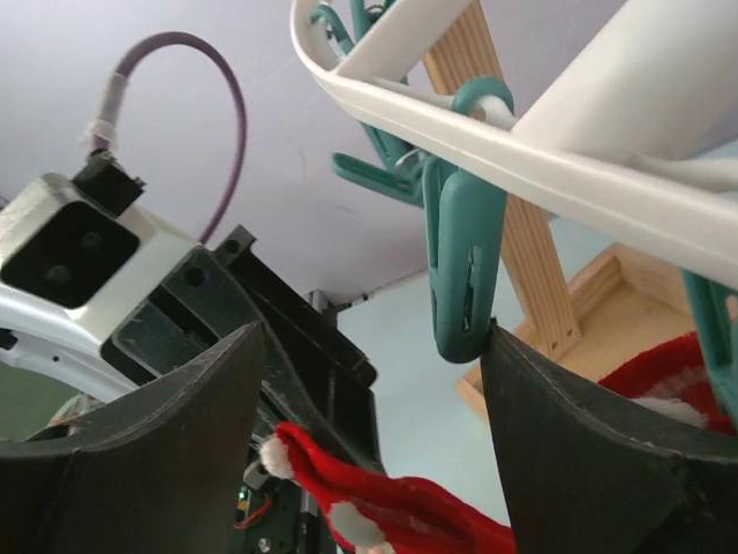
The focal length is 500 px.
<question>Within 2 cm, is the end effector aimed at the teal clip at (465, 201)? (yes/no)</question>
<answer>No.</answer>
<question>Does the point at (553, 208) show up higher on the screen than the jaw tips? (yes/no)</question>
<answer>Yes.</answer>
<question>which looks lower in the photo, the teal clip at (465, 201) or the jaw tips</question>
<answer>The jaw tips.</answer>
